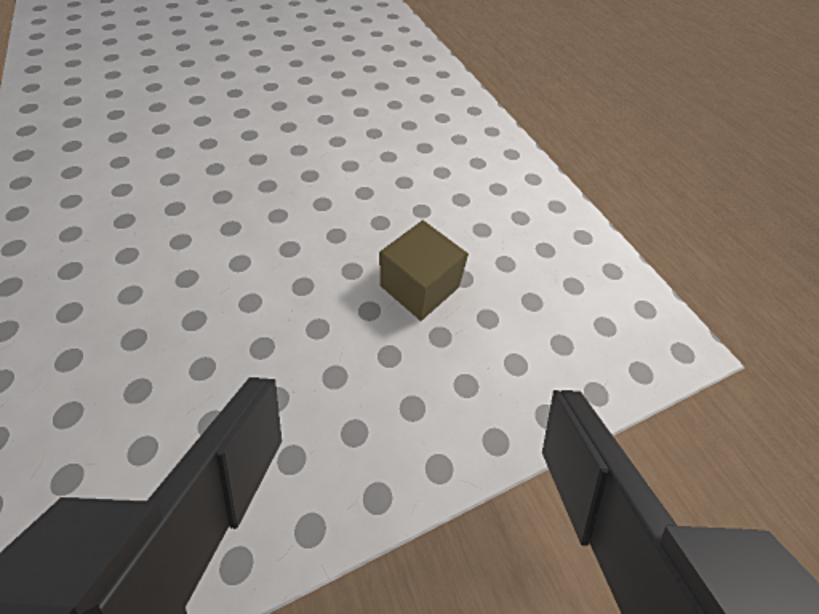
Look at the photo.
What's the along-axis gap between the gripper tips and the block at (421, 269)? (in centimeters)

About 22.0 centimeters, forward only.

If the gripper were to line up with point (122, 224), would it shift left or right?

I'd say left.

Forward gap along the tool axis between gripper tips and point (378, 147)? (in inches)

Something like 17.1 inches.

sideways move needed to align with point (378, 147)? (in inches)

I'd say 2.1 inches to the left.

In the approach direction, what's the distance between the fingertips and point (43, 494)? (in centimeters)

I'd say 10.9 centimeters.

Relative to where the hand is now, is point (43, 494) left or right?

Hmm, left.

